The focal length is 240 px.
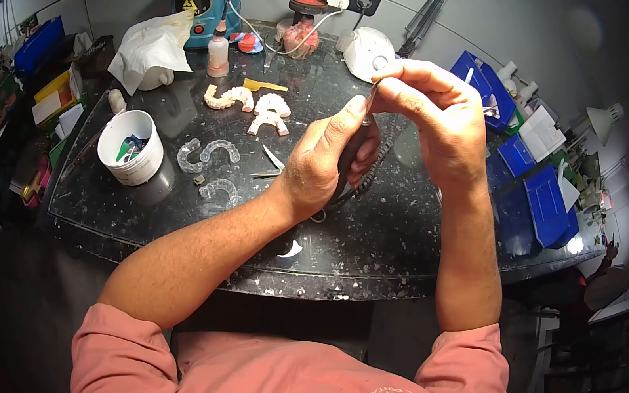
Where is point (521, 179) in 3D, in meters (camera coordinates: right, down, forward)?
(0.600, -0.045, 0.520)

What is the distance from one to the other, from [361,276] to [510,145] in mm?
563

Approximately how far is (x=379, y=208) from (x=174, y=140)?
339mm

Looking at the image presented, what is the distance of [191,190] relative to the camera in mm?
304

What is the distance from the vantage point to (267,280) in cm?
28.8

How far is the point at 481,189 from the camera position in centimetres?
18.2

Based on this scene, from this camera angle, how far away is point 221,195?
1.034ft

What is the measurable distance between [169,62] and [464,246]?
1.549ft

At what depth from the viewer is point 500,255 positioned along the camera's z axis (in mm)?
396

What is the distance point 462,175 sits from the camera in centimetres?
17.3

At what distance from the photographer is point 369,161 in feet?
0.744

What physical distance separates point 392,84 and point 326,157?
0.250 ft

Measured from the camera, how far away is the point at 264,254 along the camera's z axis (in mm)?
300

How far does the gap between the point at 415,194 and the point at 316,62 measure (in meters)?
0.347

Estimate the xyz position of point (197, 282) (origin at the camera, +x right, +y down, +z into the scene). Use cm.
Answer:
(-11.5, 8.5, 21.0)

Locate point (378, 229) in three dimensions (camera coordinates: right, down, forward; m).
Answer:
(0.095, 0.049, 0.353)

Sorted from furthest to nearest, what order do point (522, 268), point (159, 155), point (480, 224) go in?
point (522, 268) > point (159, 155) > point (480, 224)

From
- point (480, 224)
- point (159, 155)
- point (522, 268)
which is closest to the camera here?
point (480, 224)

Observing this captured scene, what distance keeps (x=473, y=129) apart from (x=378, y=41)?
1.342ft

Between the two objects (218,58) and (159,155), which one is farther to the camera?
(218,58)

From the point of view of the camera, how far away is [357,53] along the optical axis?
449 millimetres

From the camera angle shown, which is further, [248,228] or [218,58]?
[218,58]

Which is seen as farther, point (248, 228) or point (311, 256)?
point (311, 256)
